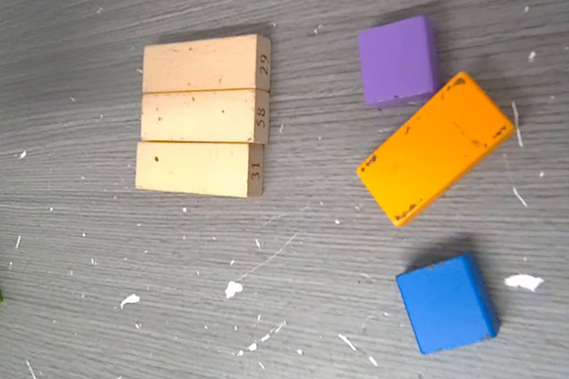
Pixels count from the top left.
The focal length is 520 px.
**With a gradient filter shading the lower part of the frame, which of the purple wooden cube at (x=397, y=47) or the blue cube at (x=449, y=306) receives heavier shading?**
the blue cube

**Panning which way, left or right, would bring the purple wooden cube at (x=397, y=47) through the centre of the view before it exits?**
right

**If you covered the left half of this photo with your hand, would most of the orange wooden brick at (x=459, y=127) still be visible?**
yes

